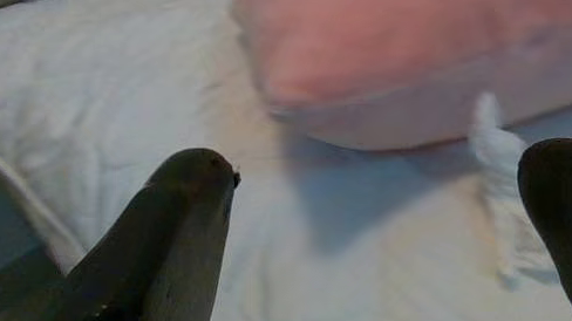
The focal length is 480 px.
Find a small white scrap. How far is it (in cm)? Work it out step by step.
Location: (497, 149)
Endpoints: (484, 94), (527, 269)
Apparent span = √((527 - 484)² + (269 - 94)²) = 180 px
True span ≈ 9.8 cm
Depth = focal length × true span / apparent span = 480 × 9.8 / 180 = 26.1 cm
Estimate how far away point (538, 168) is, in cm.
9.8
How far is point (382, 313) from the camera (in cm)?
25.2
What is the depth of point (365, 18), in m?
0.232
